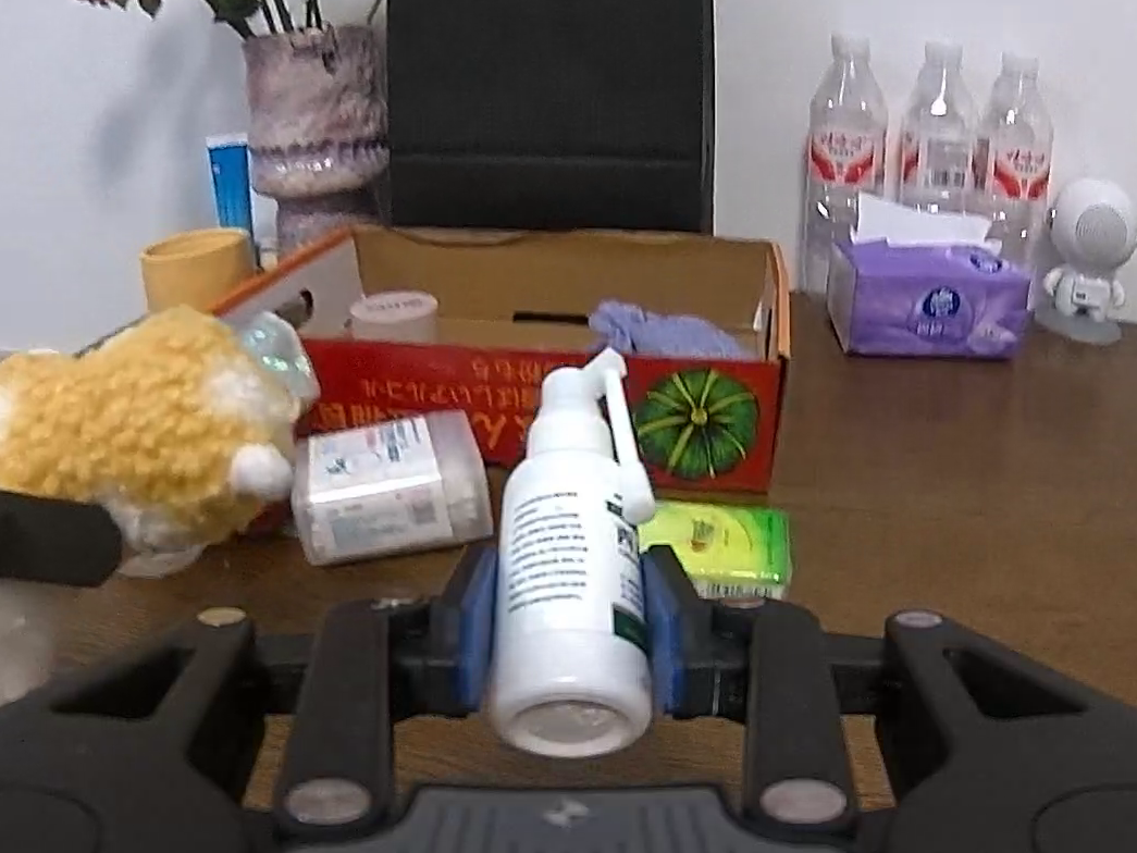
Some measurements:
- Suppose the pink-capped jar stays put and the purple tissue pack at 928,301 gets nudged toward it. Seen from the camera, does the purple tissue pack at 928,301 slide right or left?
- Left
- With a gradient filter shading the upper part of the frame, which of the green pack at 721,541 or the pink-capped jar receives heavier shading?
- The pink-capped jar
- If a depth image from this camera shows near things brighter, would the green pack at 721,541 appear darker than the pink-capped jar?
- No
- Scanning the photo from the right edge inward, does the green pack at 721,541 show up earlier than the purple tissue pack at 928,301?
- No
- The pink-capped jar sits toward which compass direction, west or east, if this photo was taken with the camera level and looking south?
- East
